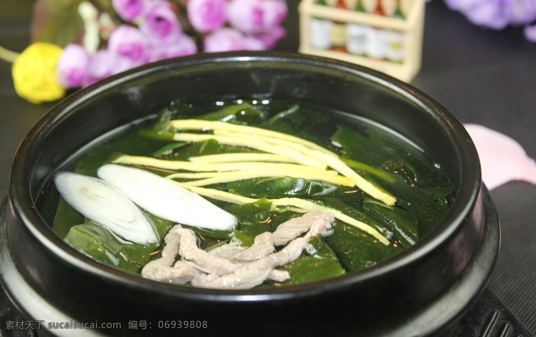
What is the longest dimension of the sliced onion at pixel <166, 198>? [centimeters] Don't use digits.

Six centimetres.

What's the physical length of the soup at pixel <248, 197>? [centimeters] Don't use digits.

Seventeen centimetres.

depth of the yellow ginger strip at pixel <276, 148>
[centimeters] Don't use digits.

Forty-four centimetres.

